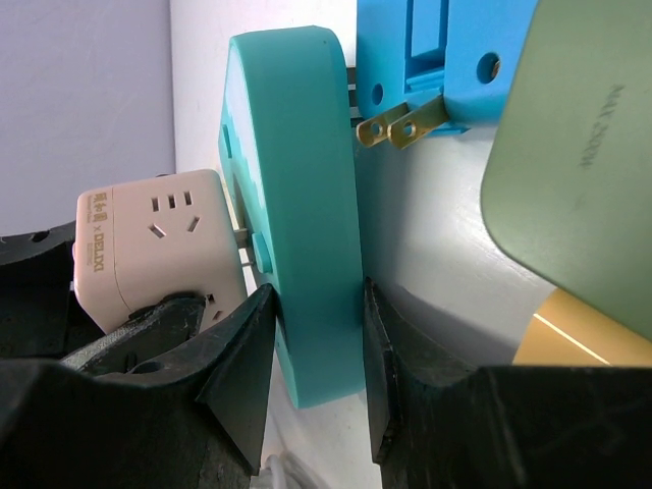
Q: Can you tell if the olive-green block located at [571, 153] is closer to the camera than the pink cube adapter located at [154, 246]? (yes/no)
A: Yes
Q: Can you tell if the blue cap located at [438, 61] is closer to the camera than the teal socket block located at [296, 204]? (yes/no)
A: Yes
Q: Can you tell if the surface at [188, 112] is closer to the camera than the surface at [214, 332]? (yes/no)
A: No
